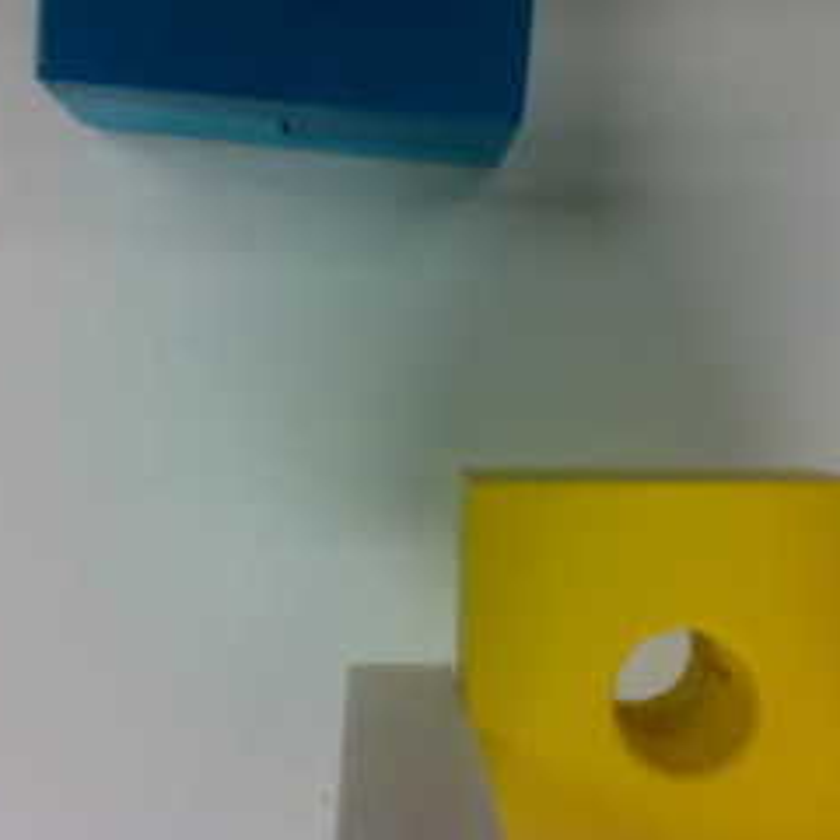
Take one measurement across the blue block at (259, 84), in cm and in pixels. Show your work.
True size ~ 6.5 cm
Opposite edges: (47, 84), (523, 84)
Size in the image = 523 - 47 = 476 px
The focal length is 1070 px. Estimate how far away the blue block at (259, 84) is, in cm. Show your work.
Depth = focal length * true size / size in the image = 1070 * 6.5 / 476 = 14.6 cm
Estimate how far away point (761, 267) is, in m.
0.180
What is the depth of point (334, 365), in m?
0.178
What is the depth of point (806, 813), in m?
0.115
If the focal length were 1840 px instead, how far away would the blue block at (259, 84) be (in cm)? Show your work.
Depth = focal length * true size / size in the image = 1840 * 6.5 / 476 = 25.1 cm
